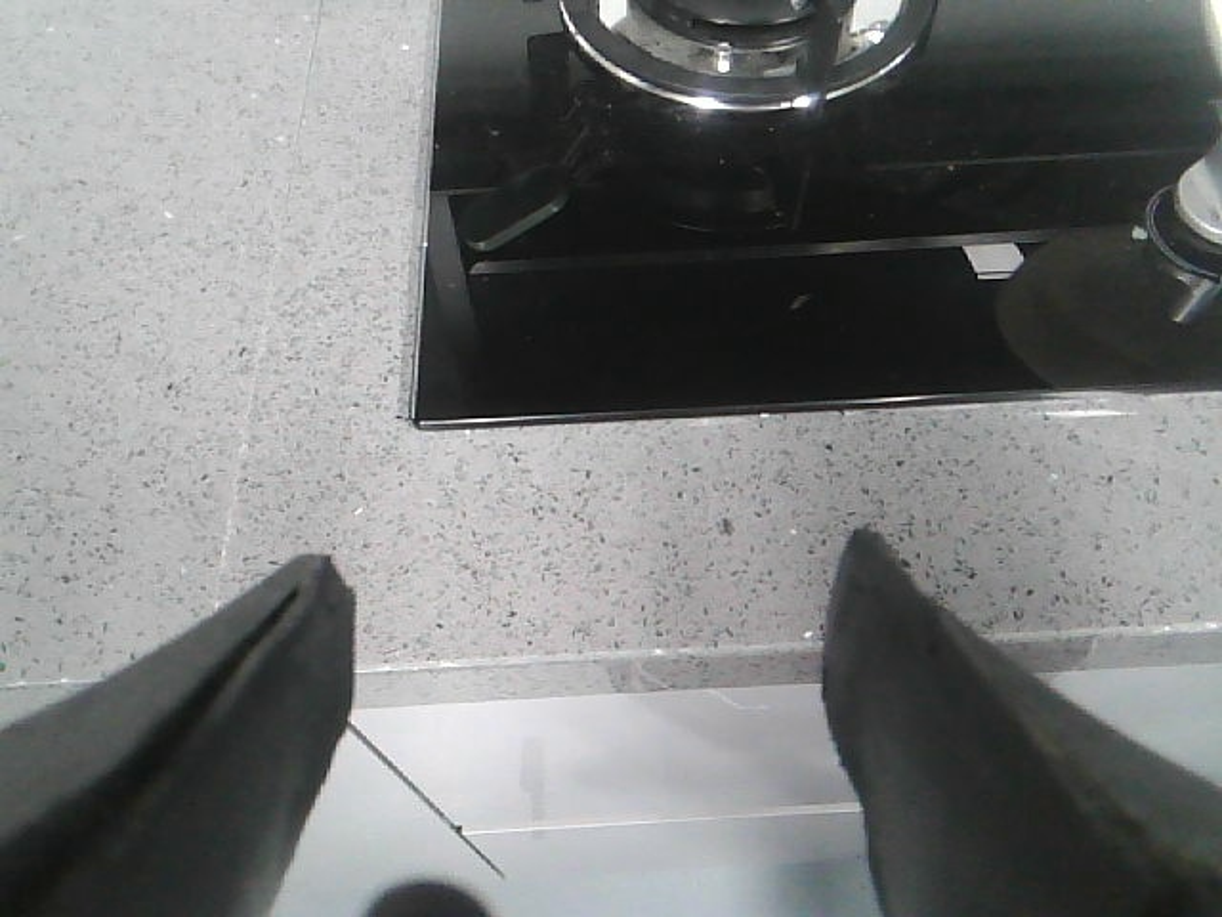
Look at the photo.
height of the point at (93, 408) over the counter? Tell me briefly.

Its height is 0.0cm.

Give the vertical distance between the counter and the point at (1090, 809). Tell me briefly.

It's 21.3cm up.

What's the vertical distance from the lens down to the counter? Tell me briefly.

It's 28.7cm up.

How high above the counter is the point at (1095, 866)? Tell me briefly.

Its height is 21.3cm.

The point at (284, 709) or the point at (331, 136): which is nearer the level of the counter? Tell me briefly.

The point at (331, 136) is lower.

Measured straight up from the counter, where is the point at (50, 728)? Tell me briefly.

It's 21.6cm up.

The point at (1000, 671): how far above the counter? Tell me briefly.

Its height is 20.2cm.

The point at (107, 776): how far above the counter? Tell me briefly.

Its height is 21.9cm.

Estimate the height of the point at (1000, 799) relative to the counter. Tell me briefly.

It's 20.2cm up.

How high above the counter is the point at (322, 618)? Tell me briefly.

It's 19.0cm up.

